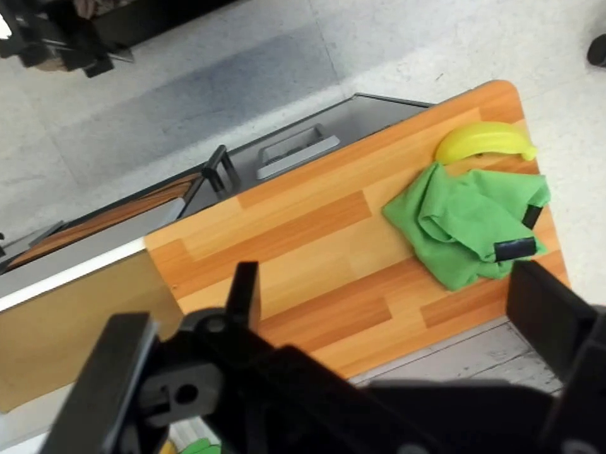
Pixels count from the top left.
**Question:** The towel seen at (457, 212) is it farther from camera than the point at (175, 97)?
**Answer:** No

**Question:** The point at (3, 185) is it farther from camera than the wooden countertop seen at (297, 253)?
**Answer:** Yes

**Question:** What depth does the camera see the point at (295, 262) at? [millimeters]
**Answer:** 499 mm

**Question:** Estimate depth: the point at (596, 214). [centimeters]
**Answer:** 116.6 cm

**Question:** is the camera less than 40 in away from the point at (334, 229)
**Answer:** Yes

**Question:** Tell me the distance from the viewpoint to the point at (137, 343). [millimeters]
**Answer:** 104 mm

